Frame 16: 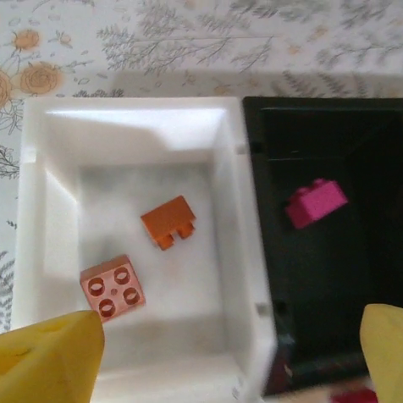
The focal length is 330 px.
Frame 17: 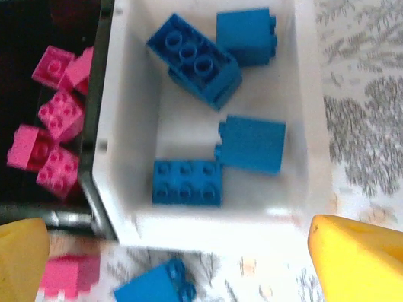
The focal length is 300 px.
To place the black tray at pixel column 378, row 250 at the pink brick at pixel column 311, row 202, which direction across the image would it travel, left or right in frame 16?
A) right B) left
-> B) left
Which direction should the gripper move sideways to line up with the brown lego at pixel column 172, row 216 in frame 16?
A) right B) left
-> B) left
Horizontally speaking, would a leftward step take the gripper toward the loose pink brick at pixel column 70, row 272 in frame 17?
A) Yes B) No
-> A) Yes
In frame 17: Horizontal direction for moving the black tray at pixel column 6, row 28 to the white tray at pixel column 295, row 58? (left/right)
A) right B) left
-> A) right
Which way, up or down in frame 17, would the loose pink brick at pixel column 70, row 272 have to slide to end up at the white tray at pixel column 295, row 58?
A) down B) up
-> B) up
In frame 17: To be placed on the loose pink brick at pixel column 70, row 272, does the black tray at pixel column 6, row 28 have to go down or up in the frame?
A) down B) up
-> A) down
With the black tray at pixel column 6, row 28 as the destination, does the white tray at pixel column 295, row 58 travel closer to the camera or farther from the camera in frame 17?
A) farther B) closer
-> A) farther
